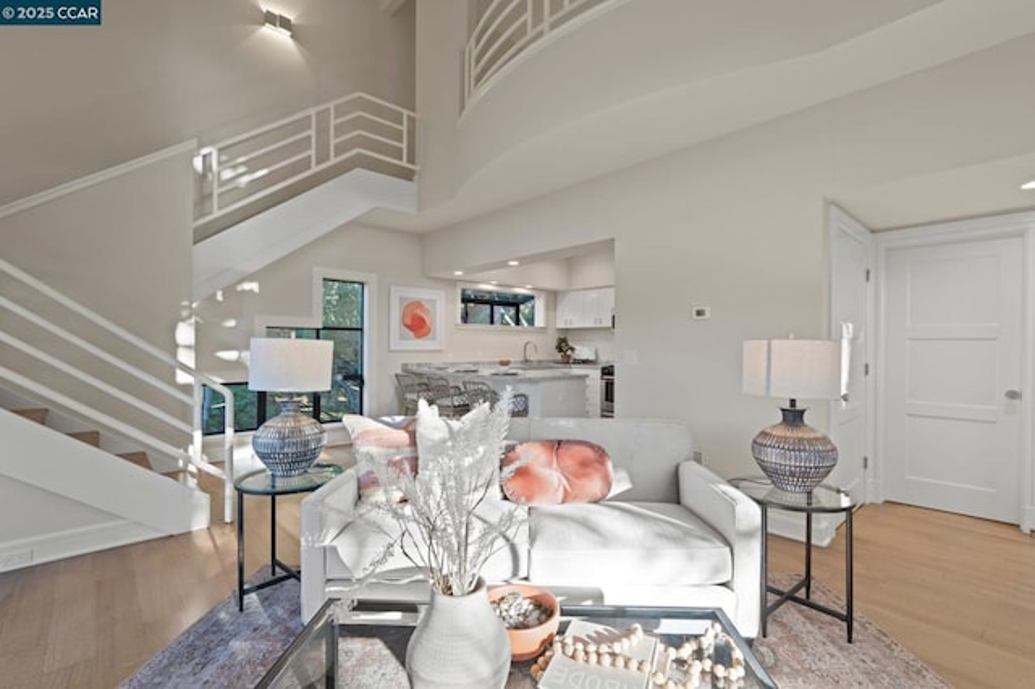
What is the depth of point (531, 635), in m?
1.374
